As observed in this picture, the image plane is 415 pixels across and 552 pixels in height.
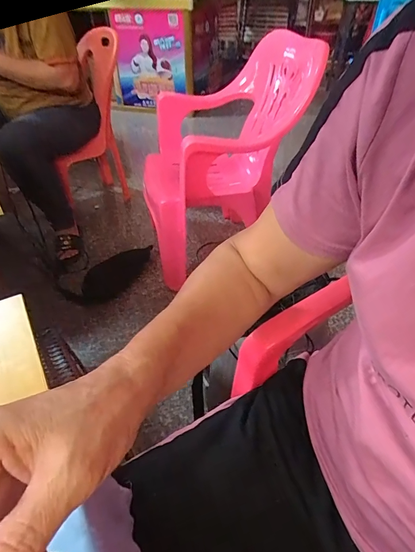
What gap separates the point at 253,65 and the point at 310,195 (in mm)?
1033

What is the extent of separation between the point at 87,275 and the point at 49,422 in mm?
1099

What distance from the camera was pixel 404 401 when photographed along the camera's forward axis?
0.849 ft

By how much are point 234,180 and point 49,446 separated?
97.9 centimetres

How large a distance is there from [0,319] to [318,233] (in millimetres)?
338

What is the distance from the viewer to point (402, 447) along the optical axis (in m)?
0.261

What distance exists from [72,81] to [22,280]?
0.654 metres

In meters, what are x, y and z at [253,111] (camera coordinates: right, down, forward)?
(0.143, -0.514, 1.103)

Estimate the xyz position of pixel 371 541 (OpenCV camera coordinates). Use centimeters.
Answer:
(14.0, 22.7, 30.2)

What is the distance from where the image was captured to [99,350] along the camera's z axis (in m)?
1.005

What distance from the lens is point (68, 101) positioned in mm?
1152

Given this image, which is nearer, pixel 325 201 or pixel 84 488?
pixel 84 488

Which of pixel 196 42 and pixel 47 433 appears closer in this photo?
pixel 47 433

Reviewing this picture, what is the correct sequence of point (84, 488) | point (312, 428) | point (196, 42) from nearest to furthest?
point (84, 488)
point (312, 428)
point (196, 42)

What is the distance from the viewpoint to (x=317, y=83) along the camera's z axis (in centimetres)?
86.5

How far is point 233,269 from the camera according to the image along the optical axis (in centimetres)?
34.3

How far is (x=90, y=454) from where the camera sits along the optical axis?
0.168 metres

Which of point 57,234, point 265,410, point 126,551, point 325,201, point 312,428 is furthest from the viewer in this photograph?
point 57,234

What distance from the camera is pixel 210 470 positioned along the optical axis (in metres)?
0.385

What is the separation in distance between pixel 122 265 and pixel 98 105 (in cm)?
66.1

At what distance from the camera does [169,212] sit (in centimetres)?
101.6

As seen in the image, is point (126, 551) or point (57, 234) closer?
point (126, 551)

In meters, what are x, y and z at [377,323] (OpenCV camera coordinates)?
(0.117, 0.033, 0.243)
